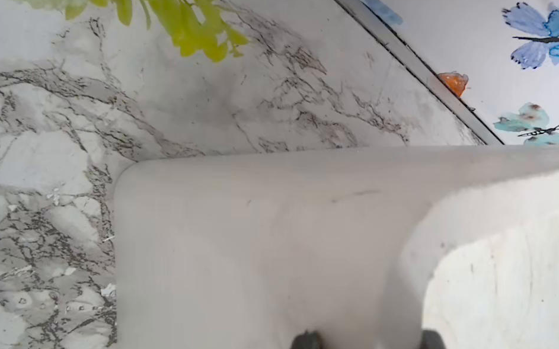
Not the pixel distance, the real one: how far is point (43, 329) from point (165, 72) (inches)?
7.1 inches.
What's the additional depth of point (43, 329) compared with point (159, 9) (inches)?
3.9 inches.
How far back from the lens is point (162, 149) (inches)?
13.1 inches.
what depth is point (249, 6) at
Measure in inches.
14.1 inches.
